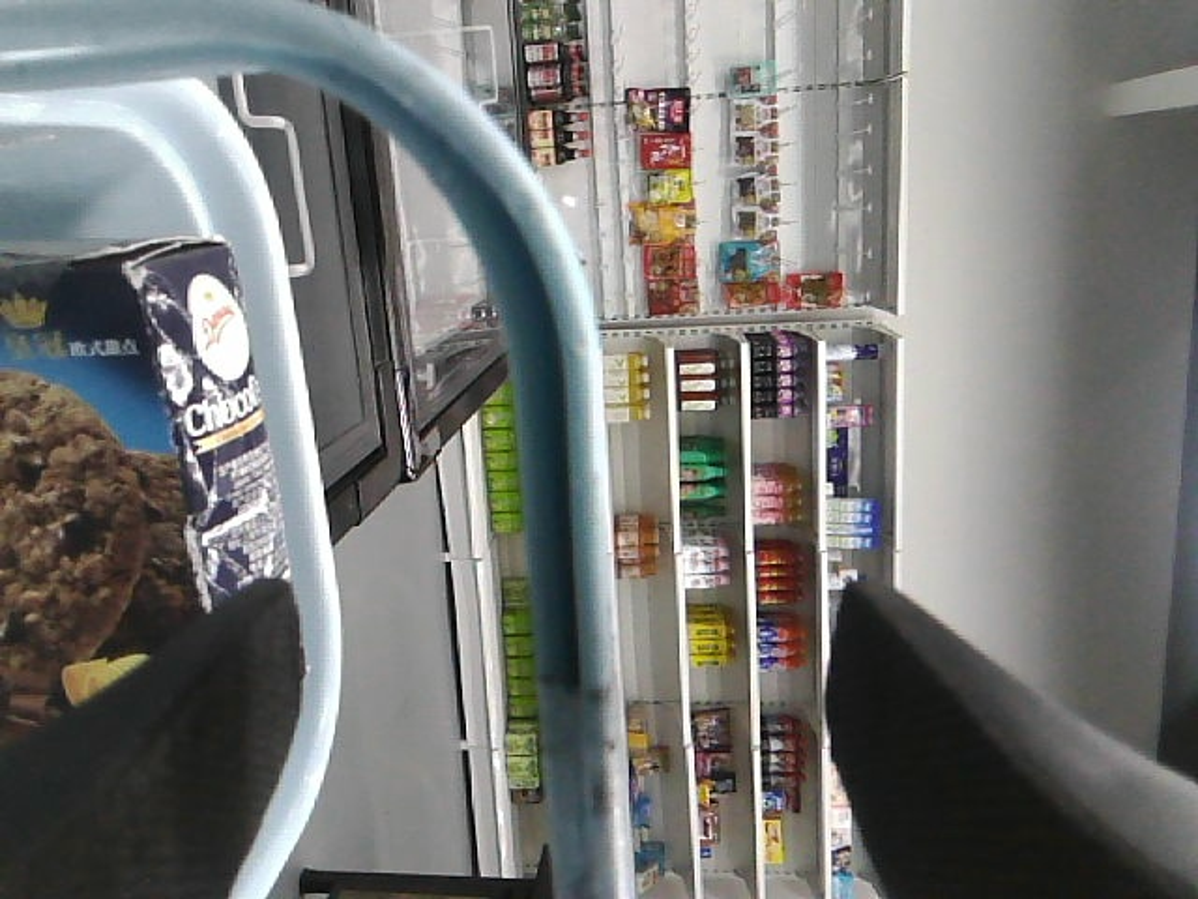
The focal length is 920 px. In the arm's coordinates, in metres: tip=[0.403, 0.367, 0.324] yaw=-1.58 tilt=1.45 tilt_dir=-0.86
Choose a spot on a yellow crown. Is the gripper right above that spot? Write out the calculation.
Yellow crown: pixel (30, 313)
Going straight down, the gripper lands: left of the image
Gap right in the image ≈ 0.027 m
Gap up in the image ≈ 0.065 m
Image right, in the arm's axes = (cos(yaw), sin(yaw)) = (cos(-1.58), sin(-1.58)) = (-0.009, -1.000)
Image up, in the arm's axes = (-sin(yaw), cos(yaw)) = (1.000, -0.009)
Move = gap right × image right + gap up × image up = 0.027 × (-0.009, -1.000) + 0.065 × (1.000, -0.009) = (0.065, -0.028) m
Target = tip + move = (0.403, 0.367) + (0.065, -0.028) = (0.468, 0.339) m
Length of the move = √(0.065² + (-0.028)²) = 0.071 m
Lined up (within 0.02 m)? 0.071 ≥ 0.02, so no
